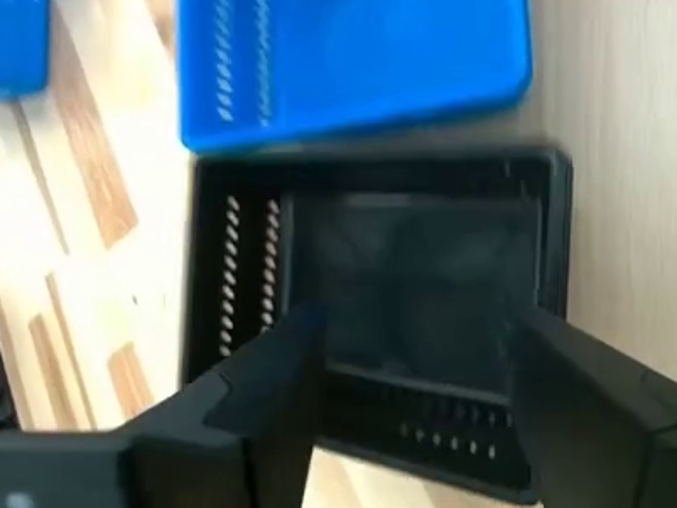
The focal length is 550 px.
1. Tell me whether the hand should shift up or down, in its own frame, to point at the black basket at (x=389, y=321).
down
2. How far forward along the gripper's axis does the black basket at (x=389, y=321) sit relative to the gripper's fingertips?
about 0.133 m
